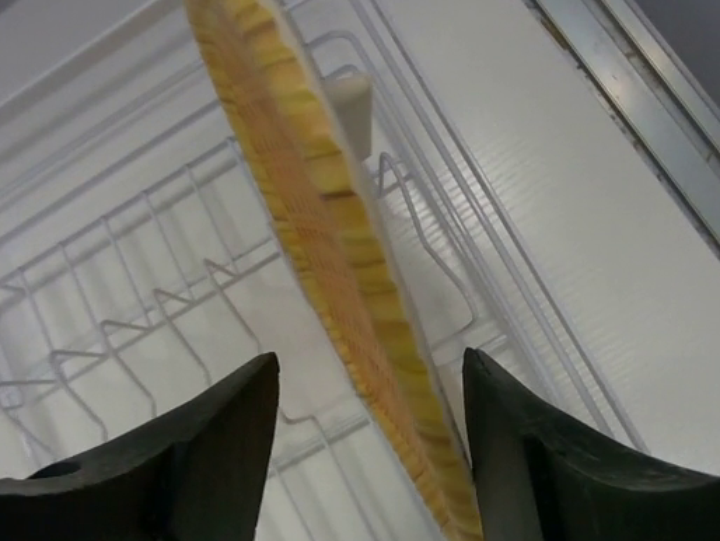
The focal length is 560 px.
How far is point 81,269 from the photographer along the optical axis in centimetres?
35.6

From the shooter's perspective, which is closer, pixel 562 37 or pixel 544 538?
pixel 544 538

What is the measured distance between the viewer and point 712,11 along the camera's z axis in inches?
10.65

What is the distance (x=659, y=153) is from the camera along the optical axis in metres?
0.297

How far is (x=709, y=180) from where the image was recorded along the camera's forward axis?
0.951 ft

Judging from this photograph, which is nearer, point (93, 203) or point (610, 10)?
point (610, 10)

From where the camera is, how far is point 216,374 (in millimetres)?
330

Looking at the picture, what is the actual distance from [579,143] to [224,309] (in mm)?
225

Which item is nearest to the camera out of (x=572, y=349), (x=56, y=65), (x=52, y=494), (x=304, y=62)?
(x=52, y=494)

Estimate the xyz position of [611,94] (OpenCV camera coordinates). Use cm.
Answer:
(14.1, -9.9, 30.6)

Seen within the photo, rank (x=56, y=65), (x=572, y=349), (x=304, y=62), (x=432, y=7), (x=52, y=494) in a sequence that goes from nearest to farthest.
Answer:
(x=52, y=494) < (x=304, y=62) < (x=572, y=349) < (x=432, y=7) < (x=56, y=65)

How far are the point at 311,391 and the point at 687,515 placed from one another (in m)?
0.285

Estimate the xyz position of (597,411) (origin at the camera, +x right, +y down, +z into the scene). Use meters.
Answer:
(0.127, 0.075, 0.286)

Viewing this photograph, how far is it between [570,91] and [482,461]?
256mm

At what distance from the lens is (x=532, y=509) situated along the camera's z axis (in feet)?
0.249

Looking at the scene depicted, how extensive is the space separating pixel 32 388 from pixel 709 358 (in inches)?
15.64

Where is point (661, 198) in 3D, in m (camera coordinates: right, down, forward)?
(0.164, -0.039, 0.292)

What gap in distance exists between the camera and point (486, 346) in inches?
11.87

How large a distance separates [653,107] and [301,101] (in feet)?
0.890

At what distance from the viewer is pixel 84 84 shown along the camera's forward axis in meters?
0.370

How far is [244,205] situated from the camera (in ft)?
1.108

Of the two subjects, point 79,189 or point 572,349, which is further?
point 79,189

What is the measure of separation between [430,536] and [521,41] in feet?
0.927
